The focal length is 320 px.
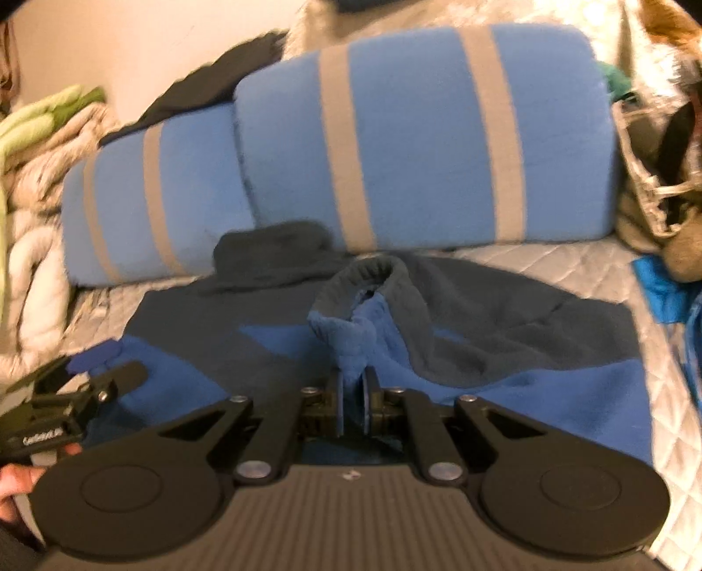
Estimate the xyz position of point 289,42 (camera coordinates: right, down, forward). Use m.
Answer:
(-0.108, -0.457, 0.458)

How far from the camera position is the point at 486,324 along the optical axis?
0.294 m

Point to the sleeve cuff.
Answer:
(367,299)

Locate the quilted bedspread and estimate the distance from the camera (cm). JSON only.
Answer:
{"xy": [548, 259], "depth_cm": 38.4}

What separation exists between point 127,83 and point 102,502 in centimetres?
118.9

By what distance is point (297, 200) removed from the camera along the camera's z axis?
48.2 centimetres

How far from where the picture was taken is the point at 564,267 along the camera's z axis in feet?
1.212

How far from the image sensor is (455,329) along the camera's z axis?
0.312m

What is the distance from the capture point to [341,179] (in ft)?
1.462

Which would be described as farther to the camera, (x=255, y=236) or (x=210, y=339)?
(x=255, y=236)

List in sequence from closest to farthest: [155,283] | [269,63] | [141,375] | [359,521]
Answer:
1. [359,521]
2. [141,375]
3. [269,63]
4. [155,283]

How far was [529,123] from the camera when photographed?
0.335 meters

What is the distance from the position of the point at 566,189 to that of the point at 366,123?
0.943 feet

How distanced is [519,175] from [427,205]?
0.136m

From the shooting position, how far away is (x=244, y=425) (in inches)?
3.13

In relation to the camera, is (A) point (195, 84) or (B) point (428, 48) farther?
(A) point (195, 84)

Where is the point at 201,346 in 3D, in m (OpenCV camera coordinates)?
(-0.188, 0.064, 0.387)

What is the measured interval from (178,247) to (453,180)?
49.1 centimetres

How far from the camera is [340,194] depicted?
1.499 ft
